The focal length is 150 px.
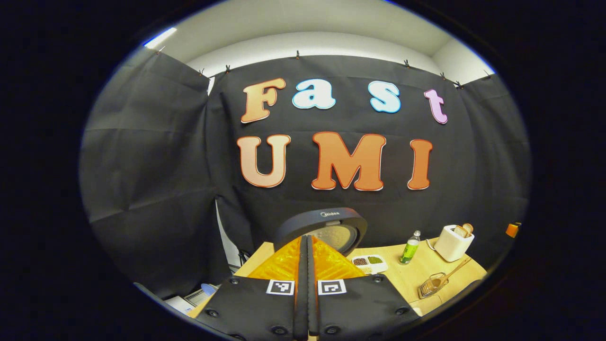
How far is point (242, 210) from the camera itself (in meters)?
0.947

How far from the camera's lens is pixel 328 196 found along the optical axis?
2.376 ft

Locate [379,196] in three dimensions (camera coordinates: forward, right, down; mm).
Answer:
(683, 379, 137)

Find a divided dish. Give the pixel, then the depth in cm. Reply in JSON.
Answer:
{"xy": [369, 262], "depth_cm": 53.1}

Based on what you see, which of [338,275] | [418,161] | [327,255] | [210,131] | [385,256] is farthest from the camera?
[210,131]

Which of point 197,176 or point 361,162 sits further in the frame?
point 197,176

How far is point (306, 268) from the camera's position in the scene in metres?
0.090

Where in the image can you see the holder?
(431, 285)

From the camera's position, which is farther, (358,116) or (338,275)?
(358,116)

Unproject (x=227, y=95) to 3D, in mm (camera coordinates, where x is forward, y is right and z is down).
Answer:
(793, -513, -585)

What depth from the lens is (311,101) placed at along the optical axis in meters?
0.713

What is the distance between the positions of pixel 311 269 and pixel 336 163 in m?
0.637

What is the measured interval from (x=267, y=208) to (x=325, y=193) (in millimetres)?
347

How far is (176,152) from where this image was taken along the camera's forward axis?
589mm

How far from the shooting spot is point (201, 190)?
0.763 meters

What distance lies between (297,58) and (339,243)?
44.29 inches

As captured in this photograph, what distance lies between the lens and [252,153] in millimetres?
780

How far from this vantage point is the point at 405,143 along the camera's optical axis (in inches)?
25.16

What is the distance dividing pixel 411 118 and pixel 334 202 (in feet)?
2.216
